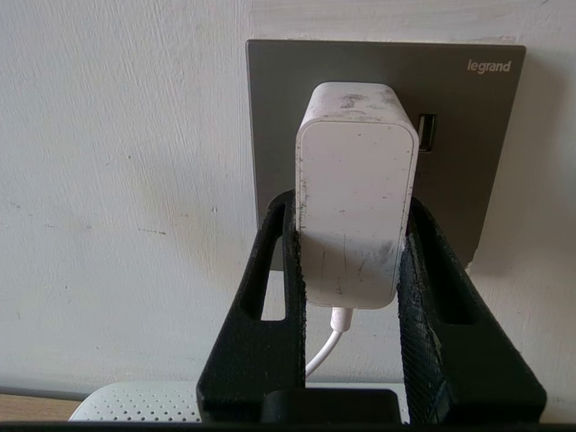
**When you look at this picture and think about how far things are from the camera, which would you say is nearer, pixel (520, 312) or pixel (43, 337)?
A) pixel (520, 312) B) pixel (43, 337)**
A)

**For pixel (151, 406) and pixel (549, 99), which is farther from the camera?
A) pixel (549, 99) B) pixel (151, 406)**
B)

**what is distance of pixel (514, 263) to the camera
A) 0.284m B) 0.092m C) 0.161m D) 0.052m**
C)

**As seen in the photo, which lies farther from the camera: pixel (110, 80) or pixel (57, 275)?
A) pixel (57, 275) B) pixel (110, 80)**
A)

